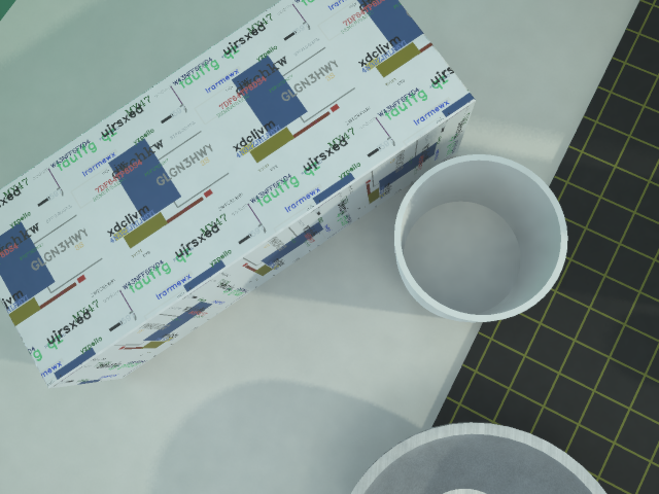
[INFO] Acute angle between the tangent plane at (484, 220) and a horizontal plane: 0°
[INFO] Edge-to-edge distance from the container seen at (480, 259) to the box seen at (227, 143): 0.013 m
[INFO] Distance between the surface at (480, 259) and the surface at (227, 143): 0.139 m
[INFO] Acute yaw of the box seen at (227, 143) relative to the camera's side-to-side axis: 34°
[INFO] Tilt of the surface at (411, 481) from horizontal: 42°
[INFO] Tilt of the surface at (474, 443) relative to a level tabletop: 57°
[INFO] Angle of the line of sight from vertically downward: 11°
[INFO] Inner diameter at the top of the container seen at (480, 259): 0.064 m
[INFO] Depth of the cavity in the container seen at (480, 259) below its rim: 0.063 m
